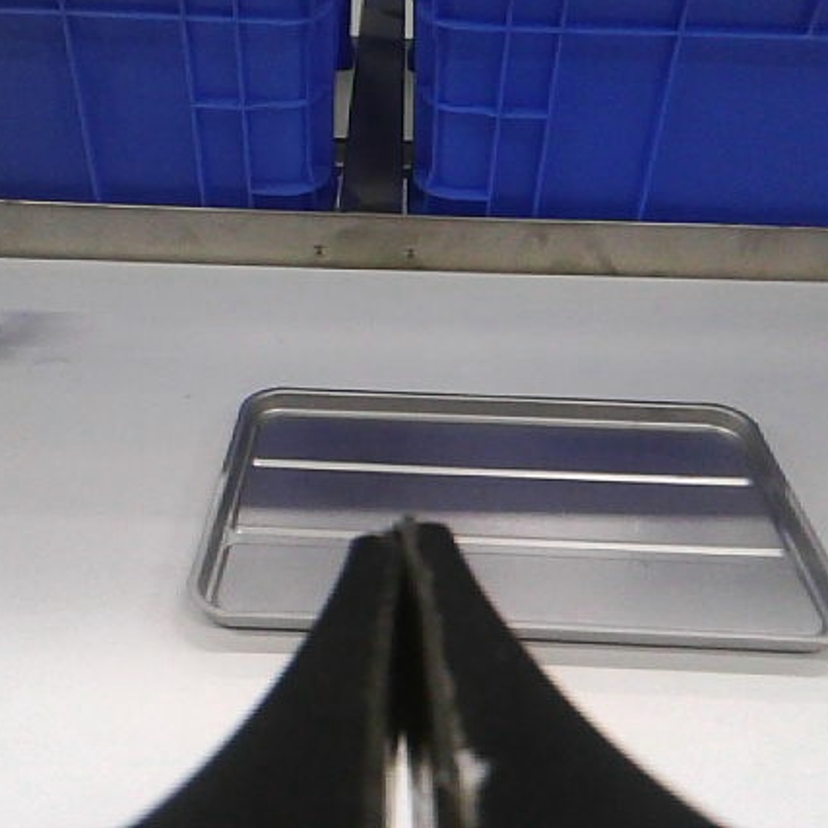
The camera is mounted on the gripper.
(1) How far ahead of the fingertips, in the direction they point, is the tray located at (613, 522)?
Solution: About 0.242 m
(2) The tray located at (613, 522), relative to the gripper: left side or right side?
Solution: Right
